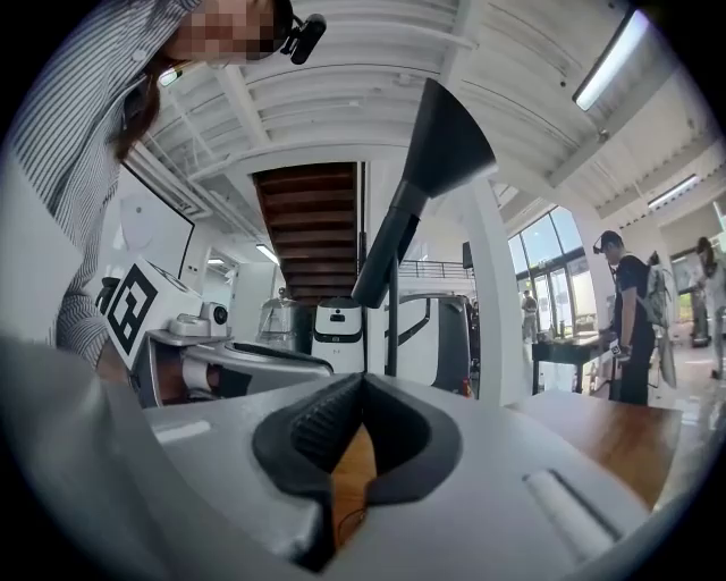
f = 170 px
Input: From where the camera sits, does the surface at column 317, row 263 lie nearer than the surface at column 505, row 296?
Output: No.
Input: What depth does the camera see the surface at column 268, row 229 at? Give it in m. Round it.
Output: 2.1 meters.
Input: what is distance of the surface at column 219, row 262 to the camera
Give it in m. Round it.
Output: 3.6 meters.
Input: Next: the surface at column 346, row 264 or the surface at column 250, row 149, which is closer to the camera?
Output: The surface at column 250, row 149.
